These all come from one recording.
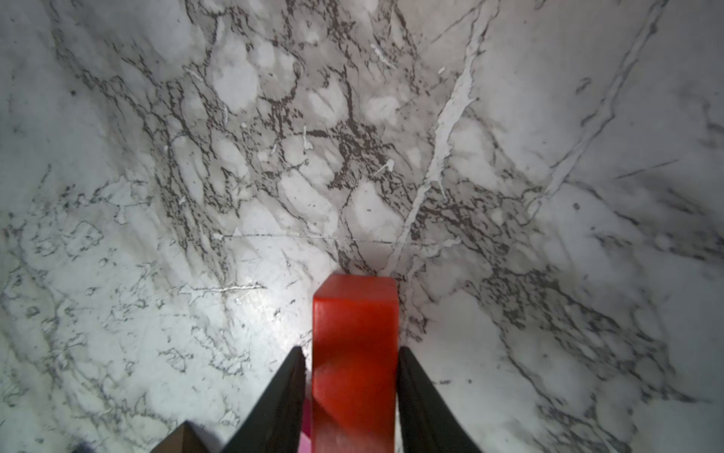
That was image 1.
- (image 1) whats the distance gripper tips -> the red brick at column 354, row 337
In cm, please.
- 1.8 cm
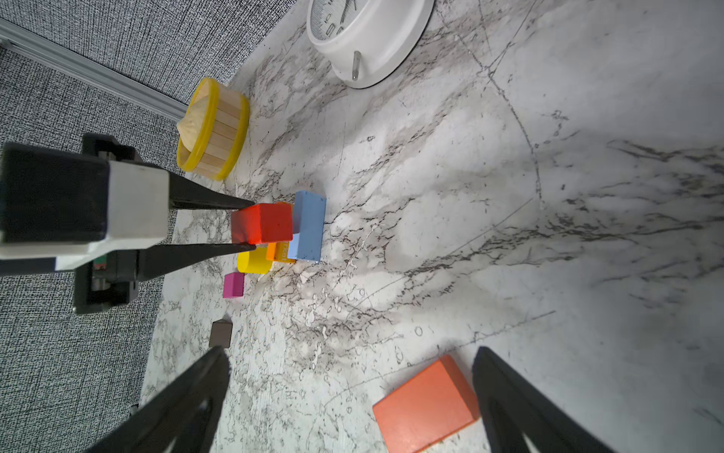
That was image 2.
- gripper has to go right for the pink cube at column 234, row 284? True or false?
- False
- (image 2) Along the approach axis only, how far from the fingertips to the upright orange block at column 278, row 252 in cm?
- 15.4 cm
